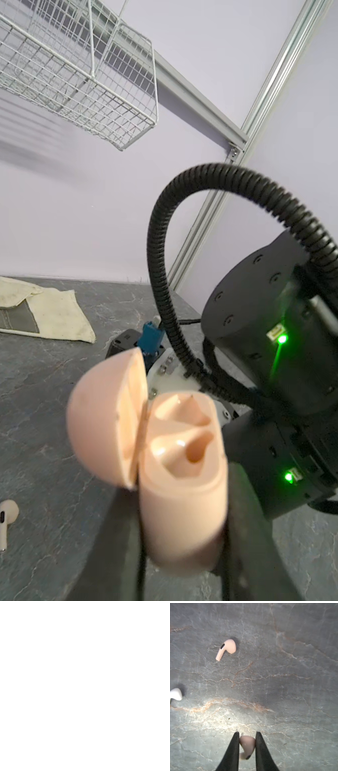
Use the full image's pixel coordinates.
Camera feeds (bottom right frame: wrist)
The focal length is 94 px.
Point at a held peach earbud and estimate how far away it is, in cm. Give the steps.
Pixel: (247, 743)
Edge pixels: (247, 759), (247, 735)
Size in pixels = 759 − 735 = 24 px
Actual size ≈ 2.2 cm
Distance = focal length × actual size ÷ size in pixels = 94 × 2.2 ÷ 24 = 8.6 cm
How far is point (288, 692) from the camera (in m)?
0.138
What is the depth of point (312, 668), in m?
0.135
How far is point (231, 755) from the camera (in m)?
0.066
